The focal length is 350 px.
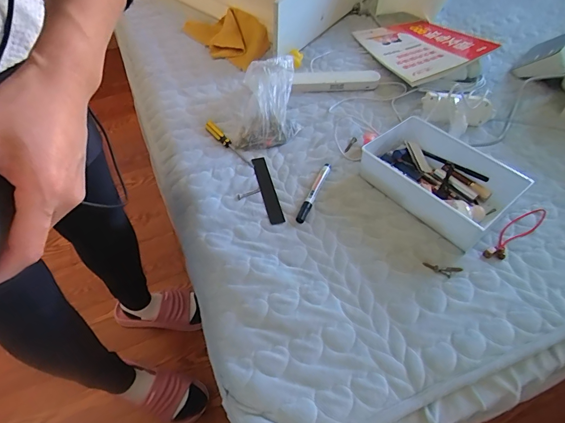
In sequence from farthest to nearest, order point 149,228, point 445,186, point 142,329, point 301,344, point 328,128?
point 149,228, point 142,329, point 328,128, point 445,186, point 301,344

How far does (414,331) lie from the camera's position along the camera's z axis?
0.440m

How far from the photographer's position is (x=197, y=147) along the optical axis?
2.118ft

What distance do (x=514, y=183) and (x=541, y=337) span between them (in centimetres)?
22.8

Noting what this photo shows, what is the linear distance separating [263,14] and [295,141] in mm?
453

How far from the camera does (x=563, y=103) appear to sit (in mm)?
743

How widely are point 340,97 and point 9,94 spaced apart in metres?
0.649

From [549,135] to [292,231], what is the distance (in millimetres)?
518

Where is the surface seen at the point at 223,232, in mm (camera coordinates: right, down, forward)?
(-89, 31, 531)

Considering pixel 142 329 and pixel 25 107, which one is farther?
pixel 142 329

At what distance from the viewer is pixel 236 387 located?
40.8cm

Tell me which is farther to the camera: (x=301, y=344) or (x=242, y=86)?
(x=242, y=86)

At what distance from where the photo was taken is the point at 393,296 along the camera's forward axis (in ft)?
1.542

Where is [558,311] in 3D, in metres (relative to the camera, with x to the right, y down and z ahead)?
(0.360, 0.131, 0.456)

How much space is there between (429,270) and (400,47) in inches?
23.15

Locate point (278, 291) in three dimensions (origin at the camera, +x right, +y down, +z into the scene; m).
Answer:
(-0.005, 0.106, 0.465)

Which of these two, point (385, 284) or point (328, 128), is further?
point (328, 128)

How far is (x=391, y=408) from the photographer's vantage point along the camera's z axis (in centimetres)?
38.9

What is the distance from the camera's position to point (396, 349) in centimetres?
42.6

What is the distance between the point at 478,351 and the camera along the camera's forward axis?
42.1cm

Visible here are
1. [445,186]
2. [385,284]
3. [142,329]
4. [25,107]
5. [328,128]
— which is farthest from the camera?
[142,329]

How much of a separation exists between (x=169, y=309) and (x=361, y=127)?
619 mm

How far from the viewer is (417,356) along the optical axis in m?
0.420
